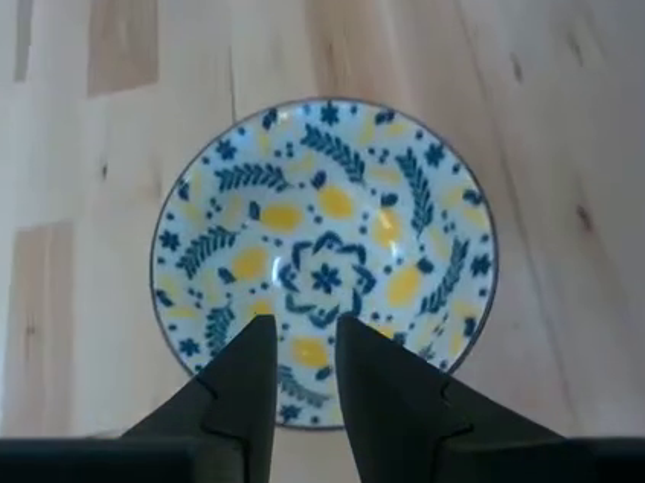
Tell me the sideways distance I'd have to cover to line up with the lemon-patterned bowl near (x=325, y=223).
Best guess: 1.9 cm to the right.
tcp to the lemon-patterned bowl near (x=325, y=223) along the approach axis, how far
About 11.5 cm, forward only.
